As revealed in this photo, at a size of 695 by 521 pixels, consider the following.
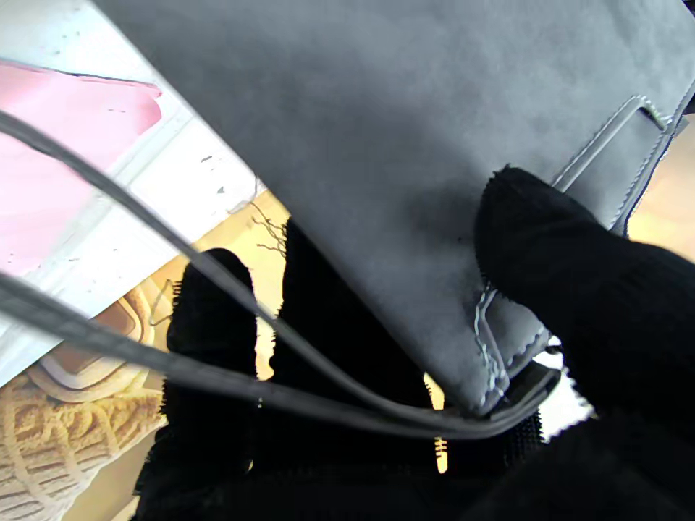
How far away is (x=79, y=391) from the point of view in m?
0.461

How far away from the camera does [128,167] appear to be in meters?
0.265

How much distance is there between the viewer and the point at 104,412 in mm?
456

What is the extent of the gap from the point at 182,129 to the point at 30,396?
376 millimetres

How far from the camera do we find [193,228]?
0.470 m

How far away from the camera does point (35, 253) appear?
27.3cm

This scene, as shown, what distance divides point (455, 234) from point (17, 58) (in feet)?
0.553

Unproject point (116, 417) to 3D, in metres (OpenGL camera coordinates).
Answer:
(-0.249, -0.171, -0.455)

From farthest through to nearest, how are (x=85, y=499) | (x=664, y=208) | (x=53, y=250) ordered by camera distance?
(x=664, y=208) > (x=85, y=499) > (x=53, y=250)

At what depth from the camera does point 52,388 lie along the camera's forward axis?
460mm

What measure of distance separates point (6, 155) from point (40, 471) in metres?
0.397

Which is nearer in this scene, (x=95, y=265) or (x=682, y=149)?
(x=95, y=265)

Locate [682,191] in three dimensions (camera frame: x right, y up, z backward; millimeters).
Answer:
(658, 136, -712)

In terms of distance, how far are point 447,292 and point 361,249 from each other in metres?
0.025

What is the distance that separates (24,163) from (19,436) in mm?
386

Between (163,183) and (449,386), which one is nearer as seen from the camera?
(449,386)

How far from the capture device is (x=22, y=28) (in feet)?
0.474

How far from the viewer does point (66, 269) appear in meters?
0.329

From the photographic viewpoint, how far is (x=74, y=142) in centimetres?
21.2

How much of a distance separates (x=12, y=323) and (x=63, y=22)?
0.935ft

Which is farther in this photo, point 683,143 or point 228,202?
point 683,143

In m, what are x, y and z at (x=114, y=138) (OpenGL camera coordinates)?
(-0.127, 0.067, -0.230)

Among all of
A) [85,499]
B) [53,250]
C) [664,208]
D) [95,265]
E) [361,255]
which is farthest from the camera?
[664,208]
